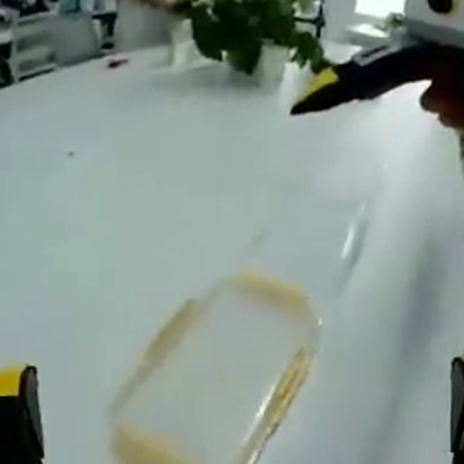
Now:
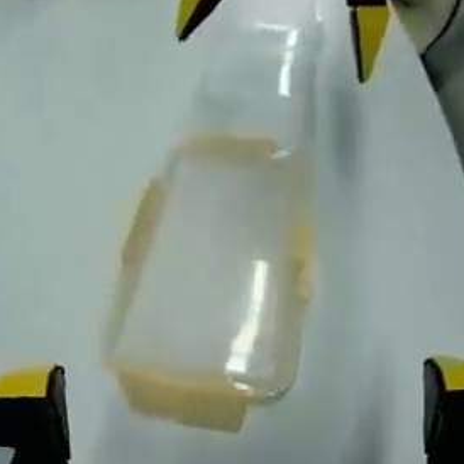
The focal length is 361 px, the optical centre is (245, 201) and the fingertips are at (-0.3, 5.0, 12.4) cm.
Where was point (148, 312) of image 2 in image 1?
[151, 399]
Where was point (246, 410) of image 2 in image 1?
out of view
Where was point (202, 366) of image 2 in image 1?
[180, 444]
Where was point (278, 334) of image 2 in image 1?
[246, 443]
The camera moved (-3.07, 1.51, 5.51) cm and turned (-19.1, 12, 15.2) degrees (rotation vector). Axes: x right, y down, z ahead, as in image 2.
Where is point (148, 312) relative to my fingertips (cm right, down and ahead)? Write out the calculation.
Match in image 1: (151, 399)
Lens distortion: too large to triangulate
Depth by eye ~ 19.9 cm
Right of the camera ~ -5.7 cm
Down from the camera ~ 6.5 cm
Offset = (right, down, depth) - fingertips = (-5.7, 6.5, 19.9) - (-0.3, 5.0, 12.4) = (-5.4, 1.5, 7.5) cm
Would the fingertips close on that exact spot? no
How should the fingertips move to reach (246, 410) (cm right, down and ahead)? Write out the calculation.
Match in image 1: out of view, so can't triangulate
Depth by eye ~ 16.7 cm
Right of the camera ~ 0.0 cm
Down from the camera ~ 11.1 cm
Offset = (right, down, depth) - fingertips = (0.0, 11.1, 16.7) - (-0.3, 5.0, 12.4) = (0.3, 6.1, 4.3) cm
Would the fingertips close on that exact spot? no
